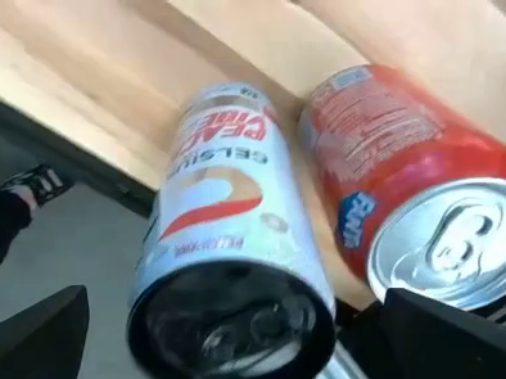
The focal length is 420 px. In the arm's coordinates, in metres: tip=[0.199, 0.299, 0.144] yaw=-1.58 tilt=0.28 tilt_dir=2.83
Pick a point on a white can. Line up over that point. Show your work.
White can: at (230, 257)
Spot straight below the gripper: (247, 300)
Error right in the picture ~ -0.005 m
Error up in the picture ~ 0.015 m
Picture right, in the arm's axes = (cos(yaw), sin(yaw)) = (cos(-1.58), sin(-1.58)) = (-0.009, -1.000)
Picture up, in the arm's axes = (-sin(yaw), cos(yaw)) = (1.000, -0.009)
Move = error right * picture right + error up * picture up = -0.005 * (-0.009, -1.000) + 0.015 * (1.000, -0.009) = (0.015, 0.005) m
Target = tip + move = (0.199, 0.299) + (0.015, 0.005) = (0.214, 0.304) m
Length of the move = sqrt(0.015**2 + 0.005**2) = 0.016 m
Lined up before moving (within 0.02 m)? 0.016 < 0.02, so yes
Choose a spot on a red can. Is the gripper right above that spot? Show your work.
Red can: at (419, 193)
Spot straight below the gripper: (247, 300)
Error right in the picture ~ 0.050 m
Error up in the picture ~ 0.015 m
Picture right, in the arm's axes = (cos(yaw), sin(yaw)) = (cos(-1.58), sin(-1.58)) = (-0.009, -1.000)
Picture up, in the arm's axes = (-sin(yaw), cos(yaw)) = (1.000, -0.009)
Move = error right * picture right + error up * picture up = 0.050 * (-0.009, -1.000) + 0.015 * (1.000, -0.009) = (0.015, -0.050) m
Target = tip + move = (0.199, 0.299) + (0.015, -0.050) = (0.214, 0.249) m
Length of the move = sqrt(0.015**2 + (-0.050)**2) = 0.052 m
Lined up (within 0.02 m)? 0.052 >= 0.02, so no
